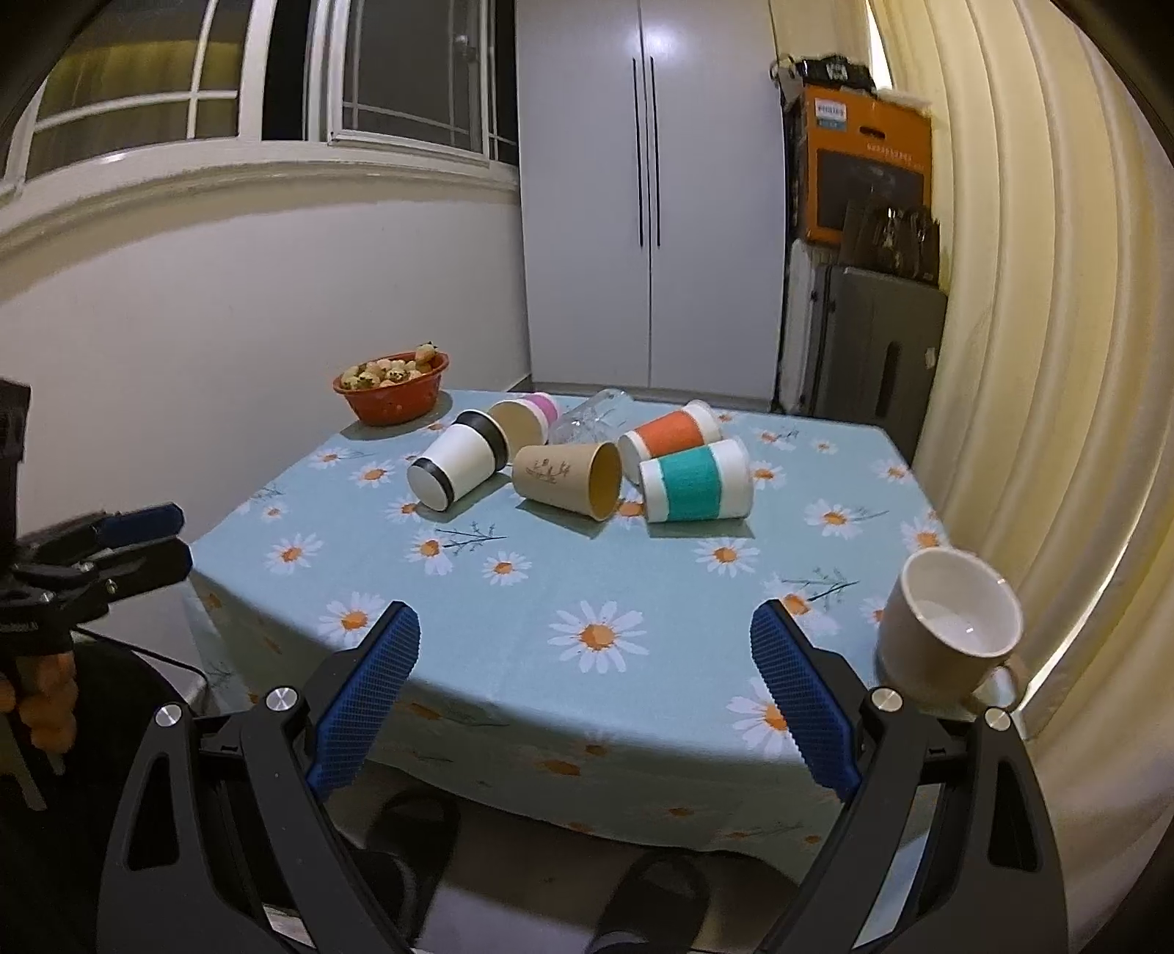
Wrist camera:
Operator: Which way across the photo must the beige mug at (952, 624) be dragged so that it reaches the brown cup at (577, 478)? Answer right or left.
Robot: left
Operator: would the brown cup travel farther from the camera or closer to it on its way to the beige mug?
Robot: closer
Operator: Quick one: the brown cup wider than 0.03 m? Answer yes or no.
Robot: yes
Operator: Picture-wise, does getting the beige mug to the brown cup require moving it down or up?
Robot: up
